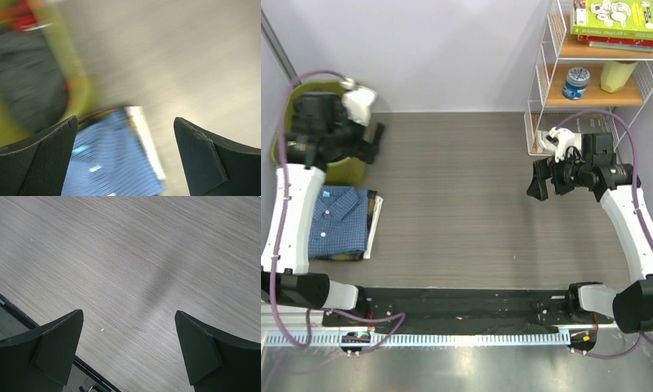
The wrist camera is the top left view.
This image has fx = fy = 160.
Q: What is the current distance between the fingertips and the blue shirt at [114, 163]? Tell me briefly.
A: Close to 26 cm.
